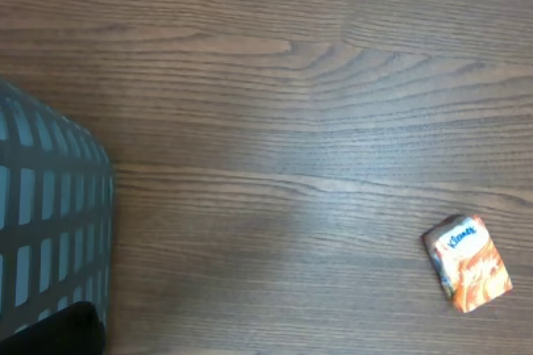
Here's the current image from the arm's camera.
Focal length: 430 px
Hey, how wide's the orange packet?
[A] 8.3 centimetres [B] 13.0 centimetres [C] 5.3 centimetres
[C] 5.3 centimetres
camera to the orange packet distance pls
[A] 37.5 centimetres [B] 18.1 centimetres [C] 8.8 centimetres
[A] 37.5 centimetres
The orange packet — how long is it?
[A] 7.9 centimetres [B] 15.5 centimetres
[A] 7.9 centimetres
